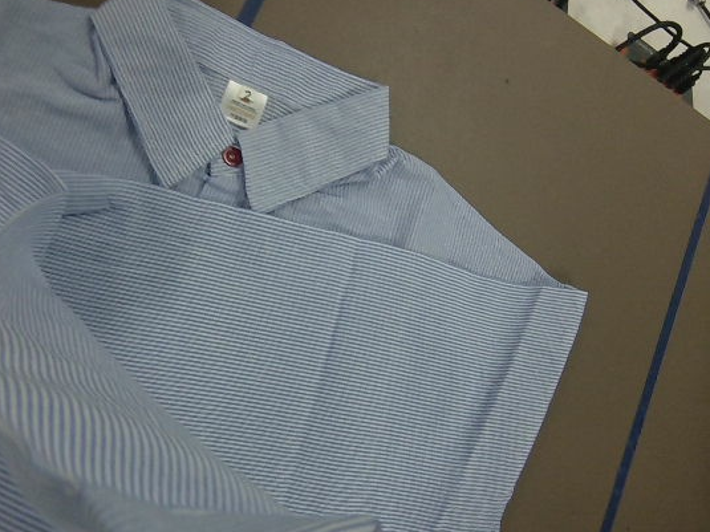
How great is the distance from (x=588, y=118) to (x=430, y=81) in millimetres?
140

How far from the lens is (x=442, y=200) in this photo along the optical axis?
1.413 ft

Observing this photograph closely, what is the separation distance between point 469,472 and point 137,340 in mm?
232

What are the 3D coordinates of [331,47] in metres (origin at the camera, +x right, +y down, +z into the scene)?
(-0.016, -0.143, 0.407)

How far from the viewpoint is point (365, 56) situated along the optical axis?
0.416 meters

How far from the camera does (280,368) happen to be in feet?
1.226

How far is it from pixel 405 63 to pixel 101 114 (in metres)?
0.203

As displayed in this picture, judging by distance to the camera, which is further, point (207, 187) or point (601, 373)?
point (601, 373)

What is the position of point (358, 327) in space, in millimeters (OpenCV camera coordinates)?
(2, 39, 397)

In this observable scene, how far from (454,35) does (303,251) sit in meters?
0.195

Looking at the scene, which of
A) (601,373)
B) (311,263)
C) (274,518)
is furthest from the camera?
(601,373)

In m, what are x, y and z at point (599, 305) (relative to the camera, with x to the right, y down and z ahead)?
(0.186, 0.031, 0.479)

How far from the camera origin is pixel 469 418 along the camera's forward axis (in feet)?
1.391

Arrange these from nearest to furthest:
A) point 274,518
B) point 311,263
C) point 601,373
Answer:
1. point 274,518
2. point 311,263
3. point 601,373

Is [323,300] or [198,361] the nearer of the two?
[198,361]

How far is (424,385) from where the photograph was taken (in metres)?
0.415

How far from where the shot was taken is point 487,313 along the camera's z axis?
438 millimetres

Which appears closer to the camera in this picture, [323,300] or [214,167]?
[214,167]

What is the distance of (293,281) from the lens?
382 millimetres

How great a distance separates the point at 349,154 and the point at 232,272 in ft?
0.350

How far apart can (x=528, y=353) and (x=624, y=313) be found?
0.322ft

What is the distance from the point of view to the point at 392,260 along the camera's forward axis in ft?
1.343

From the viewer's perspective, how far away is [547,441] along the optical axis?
45.0 cm
